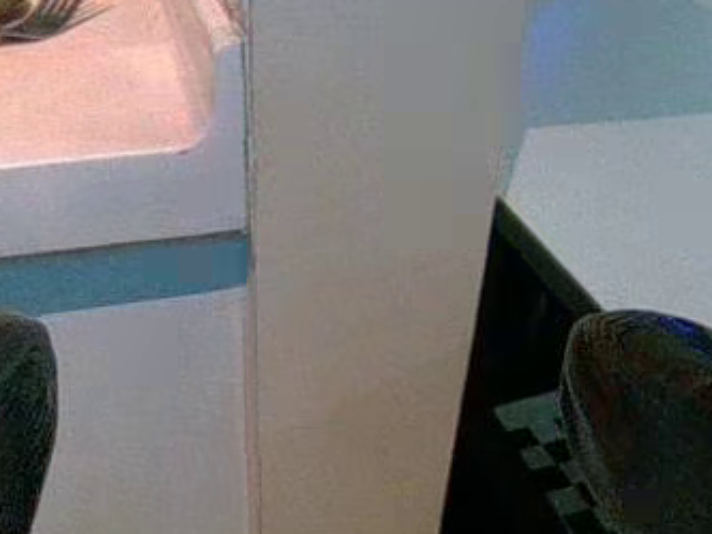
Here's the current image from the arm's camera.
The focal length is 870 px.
### The white pillar seen at (387, 198) is how far from the camera? Give it in cm.
32.3

### Does the surface at (567, 181) appear deeper in the image than the surface at (73, 161)? Reply YES or NO.
YES

### From this vantage point, how far off is the surface at (97, 181)? Give it in cm.
28.3

### Okay, the surface at (687, 140) versus the surface at (234, 333): which one's closer to the camera?
surface at (234, 333)

### how far apart the surface at (234, 333) and the white pillar seen at (387, 198)
Give it in cm.
8.4

